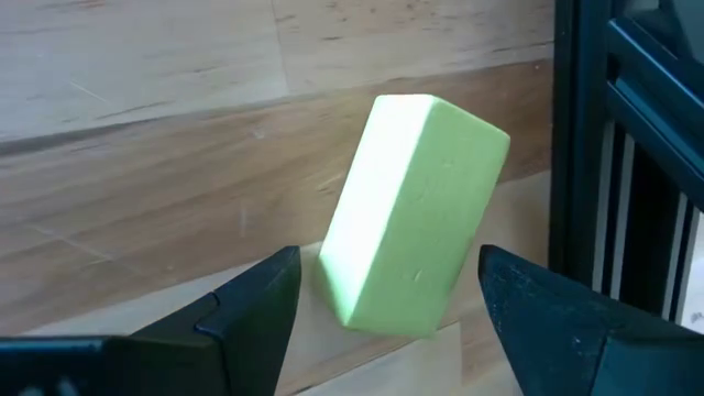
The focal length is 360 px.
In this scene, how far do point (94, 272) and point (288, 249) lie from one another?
0.155 ft

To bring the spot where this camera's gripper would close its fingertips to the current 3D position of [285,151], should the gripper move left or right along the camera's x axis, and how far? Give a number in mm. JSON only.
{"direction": "left", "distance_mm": 31}

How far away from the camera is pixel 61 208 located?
79 millimetres

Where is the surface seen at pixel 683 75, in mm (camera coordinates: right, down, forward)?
(93, -36, 101)

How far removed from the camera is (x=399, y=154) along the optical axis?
0.084 m

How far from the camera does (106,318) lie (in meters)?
0.089

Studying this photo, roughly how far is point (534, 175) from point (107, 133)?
0.138 m

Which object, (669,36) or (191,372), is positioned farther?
(669,36)

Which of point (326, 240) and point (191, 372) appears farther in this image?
point (326, 240)

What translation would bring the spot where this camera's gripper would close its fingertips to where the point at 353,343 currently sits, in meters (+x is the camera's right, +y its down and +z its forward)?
(-0.013, 0.031, 0.014)

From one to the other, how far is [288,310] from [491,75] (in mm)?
97

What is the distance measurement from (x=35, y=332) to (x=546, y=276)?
0.395 feet

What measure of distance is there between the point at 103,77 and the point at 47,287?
0.050m

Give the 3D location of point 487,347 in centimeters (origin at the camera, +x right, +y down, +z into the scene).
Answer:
(5.6, 6.4, 15.4)

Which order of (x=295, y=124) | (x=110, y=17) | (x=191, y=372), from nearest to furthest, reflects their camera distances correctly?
1. (x=191, y=372)
2. (x=110, y=17)
3. (x=295, y=124)

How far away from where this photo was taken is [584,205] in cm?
13.8

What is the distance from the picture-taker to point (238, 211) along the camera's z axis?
0.315 ft

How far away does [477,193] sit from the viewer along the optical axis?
3.56 inches

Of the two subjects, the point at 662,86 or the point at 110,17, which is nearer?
the point at 110,17

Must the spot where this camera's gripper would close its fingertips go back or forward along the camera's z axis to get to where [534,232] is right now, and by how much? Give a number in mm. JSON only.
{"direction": "forward", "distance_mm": 38}

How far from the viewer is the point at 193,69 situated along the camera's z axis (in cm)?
8.3

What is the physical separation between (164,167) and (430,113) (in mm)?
65

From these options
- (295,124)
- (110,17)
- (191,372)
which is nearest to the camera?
(191,372)

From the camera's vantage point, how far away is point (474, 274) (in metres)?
0.139

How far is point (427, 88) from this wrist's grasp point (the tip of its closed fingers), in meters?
0.054

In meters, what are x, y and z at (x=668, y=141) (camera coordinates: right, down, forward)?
(0.094, -0.018, 0.108)

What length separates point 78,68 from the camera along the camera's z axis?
7.5cm
